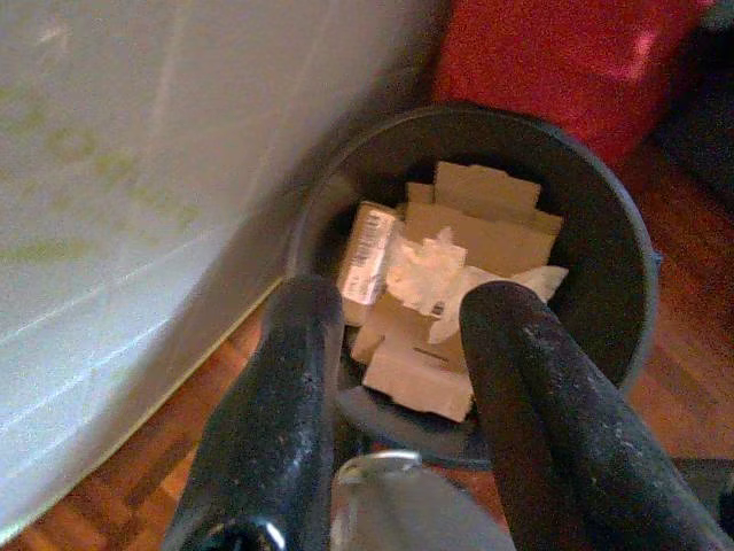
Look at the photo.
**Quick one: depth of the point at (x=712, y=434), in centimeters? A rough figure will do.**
approx. 59 centimeters

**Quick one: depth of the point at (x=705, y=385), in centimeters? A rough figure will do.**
approx. 60 centimeters

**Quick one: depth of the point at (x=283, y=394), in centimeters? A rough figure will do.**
approx. 6 centimeters

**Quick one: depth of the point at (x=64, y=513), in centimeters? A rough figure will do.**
approx. 54 centimeters

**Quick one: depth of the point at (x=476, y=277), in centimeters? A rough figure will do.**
approx. 42 centimeters

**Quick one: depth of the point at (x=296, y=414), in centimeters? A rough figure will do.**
approx. 6 centimeters

